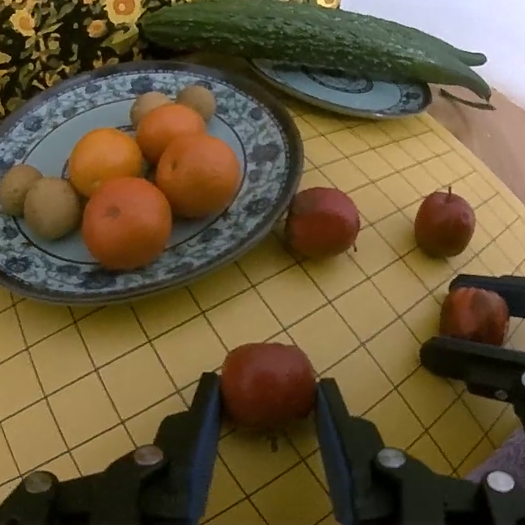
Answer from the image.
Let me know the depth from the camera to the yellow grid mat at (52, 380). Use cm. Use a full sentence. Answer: From the look of it, the yellow grid mat is 12.0 centimeters from the camera.
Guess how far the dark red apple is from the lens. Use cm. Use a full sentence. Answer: The camera sees the dark red apple at a depth of 10.4 centimeters.
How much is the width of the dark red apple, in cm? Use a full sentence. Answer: The real width of the dark red apple is roughly 2.9 centimeters.
